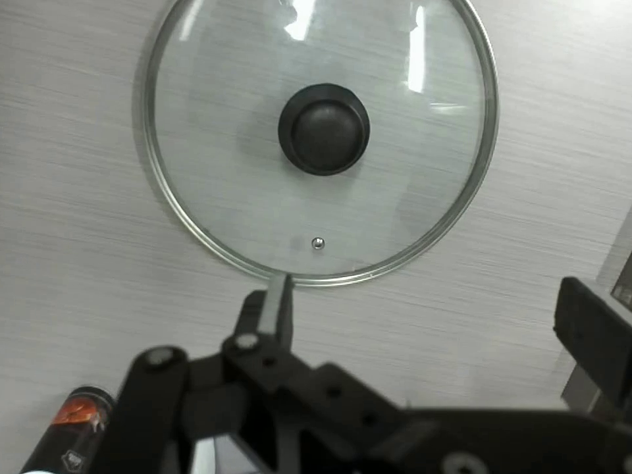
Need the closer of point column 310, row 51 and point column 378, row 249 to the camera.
Point column 310, row 51
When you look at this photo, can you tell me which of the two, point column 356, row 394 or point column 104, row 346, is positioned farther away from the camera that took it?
Point column 104, row 346
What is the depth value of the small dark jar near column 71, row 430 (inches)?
14.7 in
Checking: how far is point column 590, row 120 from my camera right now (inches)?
13.9 in
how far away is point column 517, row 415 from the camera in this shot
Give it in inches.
3.7 in
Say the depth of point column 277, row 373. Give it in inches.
4.1 in
